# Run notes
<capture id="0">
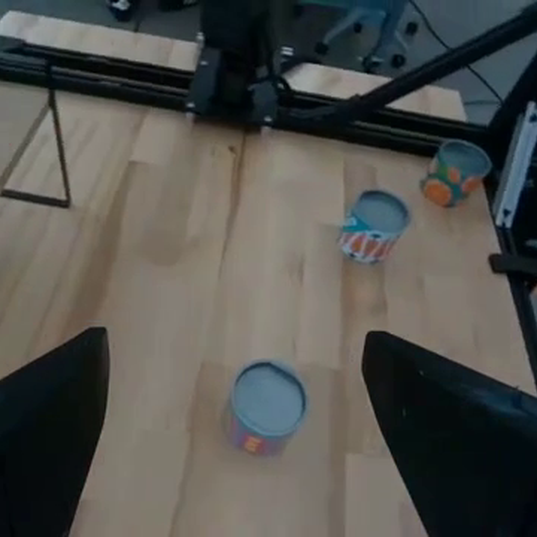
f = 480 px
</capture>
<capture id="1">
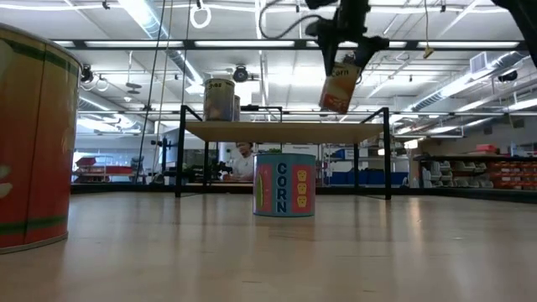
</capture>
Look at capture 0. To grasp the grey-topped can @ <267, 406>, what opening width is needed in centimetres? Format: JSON {"estimate_cm": 6.5}
